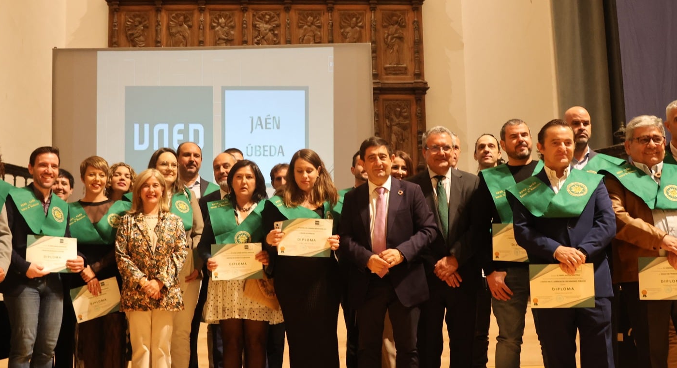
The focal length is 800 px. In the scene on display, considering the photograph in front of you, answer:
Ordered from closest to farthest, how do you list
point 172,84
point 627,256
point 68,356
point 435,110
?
point 627,256, point 68,356, point 172,84, point 435,110

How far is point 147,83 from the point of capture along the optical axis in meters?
8.75

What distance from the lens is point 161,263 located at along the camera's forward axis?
14.1 ft

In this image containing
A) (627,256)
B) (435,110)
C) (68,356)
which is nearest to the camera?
(627,256)

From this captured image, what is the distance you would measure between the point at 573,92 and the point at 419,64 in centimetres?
252

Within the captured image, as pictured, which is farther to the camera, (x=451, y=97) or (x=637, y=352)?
(x=451, y=97)

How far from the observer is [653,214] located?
12.6 ft

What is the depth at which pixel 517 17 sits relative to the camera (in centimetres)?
941

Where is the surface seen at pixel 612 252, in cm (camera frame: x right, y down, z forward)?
(134, 34, 401)

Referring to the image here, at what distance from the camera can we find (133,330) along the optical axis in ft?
14.1

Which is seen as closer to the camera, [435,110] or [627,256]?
[627,256]

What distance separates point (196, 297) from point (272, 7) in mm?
6749

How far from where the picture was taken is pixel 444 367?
21.6ft

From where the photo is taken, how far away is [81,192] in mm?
8454

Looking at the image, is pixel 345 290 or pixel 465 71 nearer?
pixel 345 290

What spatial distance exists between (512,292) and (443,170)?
0.80 m

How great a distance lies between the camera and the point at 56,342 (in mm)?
4420

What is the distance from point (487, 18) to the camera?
33.1ft

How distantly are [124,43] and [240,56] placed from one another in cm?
221

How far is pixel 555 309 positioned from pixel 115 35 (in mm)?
8158

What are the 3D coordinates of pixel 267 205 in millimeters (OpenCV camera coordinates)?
(-385, 118, 4334)

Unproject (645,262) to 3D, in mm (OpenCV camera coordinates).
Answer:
(1392, 357, 3726)

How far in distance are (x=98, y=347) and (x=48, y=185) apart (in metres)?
0.95
